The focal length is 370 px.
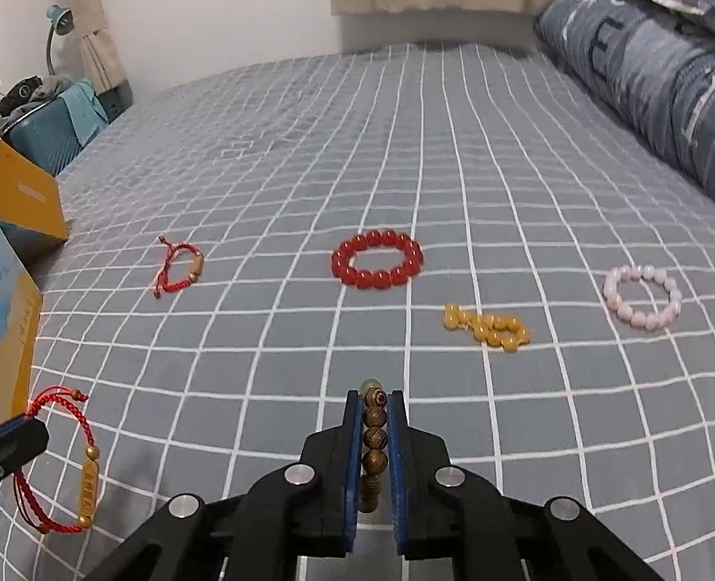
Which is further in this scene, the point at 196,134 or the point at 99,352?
the point at 196,134

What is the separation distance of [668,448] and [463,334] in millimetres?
159

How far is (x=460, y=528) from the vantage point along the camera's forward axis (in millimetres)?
58

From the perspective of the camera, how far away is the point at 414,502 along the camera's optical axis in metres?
0.07

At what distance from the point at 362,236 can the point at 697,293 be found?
12.09 inches

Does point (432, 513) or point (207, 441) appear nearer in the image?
point (432, 513)

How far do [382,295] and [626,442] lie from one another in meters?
0.20

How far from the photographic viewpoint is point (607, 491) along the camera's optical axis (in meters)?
0.14

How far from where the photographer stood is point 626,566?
37mm

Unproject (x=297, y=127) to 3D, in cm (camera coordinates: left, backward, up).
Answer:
(11.4, -64.0, 30.5)

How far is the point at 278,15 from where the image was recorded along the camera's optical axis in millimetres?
899

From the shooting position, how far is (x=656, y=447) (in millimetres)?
150

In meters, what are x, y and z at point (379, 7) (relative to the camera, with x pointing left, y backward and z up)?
(-0.044, -0.782, 0.764)

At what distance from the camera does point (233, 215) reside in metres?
0.41

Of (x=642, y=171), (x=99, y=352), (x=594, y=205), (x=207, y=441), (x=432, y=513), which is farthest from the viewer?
(x=642, y=171)

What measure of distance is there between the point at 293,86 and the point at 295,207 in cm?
63.2

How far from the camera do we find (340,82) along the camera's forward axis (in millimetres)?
821

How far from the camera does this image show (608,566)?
0.04 metres

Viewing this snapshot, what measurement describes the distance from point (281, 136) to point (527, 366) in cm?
57.6

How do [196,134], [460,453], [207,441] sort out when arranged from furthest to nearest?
[196,134] > [207,441] > [460,453]

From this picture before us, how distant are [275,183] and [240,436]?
34.8 cm

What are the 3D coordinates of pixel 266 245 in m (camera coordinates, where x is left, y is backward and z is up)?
(0.088, -0.349, 0.044)

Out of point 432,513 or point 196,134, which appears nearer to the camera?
point 432,513
